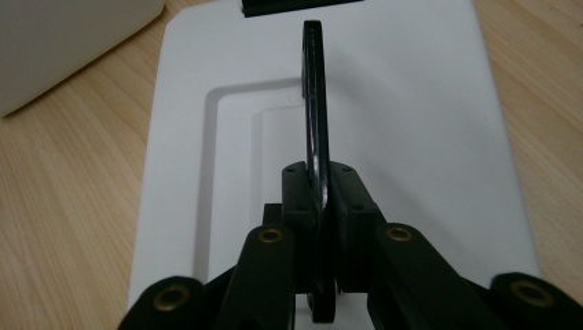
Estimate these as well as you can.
Operator: Please report the distance between the lens and the point at (129, 55). A rough figure will do.
Robot: 0.21 m from the camera.
Operator: Which is nearest the camera out of the point at (575, 193) and the point at (206, 22)?
Robot: The point at (575, 193), by the look of it.
Operator: Range to the point at (143, 69)? A rough figure will do.
Robot: I'd estimate 0.21 m.
Operator: Give me the depth of the point at (25, 209). A rough figure will do.
Robot: Approximately 0.20 m.
Operator: From the camera, how far is the point at (79, 193)? A rough figure will do.
Robot: Depth: 0.20 m.
Operator: What is the distance between the point at (143, 69) and the point at (129, 55), measured point to point? A rough figure will do.
Robot: Roughly 0.02 m in a straight line.
